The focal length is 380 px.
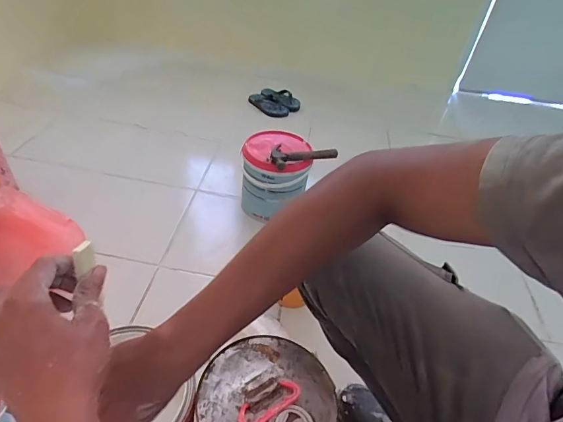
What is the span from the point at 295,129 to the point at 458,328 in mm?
1282

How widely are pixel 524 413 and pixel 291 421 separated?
0.819ft

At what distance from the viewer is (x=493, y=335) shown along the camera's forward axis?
18.27 inches

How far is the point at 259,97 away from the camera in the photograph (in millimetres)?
1566

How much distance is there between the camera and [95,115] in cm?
149.9

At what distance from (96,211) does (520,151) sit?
45.60 inches

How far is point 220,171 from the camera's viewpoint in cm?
170.3

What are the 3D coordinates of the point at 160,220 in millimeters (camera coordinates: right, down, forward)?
(-380, 30, 1173)

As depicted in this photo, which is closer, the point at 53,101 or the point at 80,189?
the point at 80,189

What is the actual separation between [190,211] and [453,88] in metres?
1.510

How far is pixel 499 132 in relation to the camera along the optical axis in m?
1.986

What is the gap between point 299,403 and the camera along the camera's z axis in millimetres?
479

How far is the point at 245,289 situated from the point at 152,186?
86.4 centimetres

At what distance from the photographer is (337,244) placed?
37.0 centimetres

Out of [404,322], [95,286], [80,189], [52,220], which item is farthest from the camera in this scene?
[80,189]

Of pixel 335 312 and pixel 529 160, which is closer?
pixel 529 160

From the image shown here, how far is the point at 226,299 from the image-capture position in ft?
1.151

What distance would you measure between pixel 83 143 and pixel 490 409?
5.127ft

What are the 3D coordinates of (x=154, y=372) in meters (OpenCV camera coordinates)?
(-0.115, 0.146, 0.337)

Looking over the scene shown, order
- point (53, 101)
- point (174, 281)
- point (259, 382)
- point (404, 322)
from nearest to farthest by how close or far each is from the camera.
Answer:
point (404, 322), point (259, 382), point (174, 281), point (53, 101)

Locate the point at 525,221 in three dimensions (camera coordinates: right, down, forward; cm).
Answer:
(16.1, 0.7, 26.0)

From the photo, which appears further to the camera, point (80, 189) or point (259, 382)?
point (80, 189)

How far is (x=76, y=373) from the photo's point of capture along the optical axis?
0.833ft
